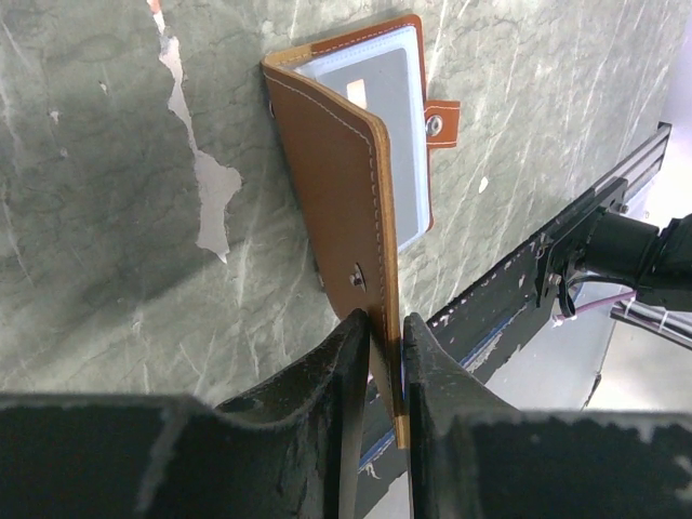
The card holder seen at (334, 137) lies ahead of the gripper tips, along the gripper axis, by 0.022 m.
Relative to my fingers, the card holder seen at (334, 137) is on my left.
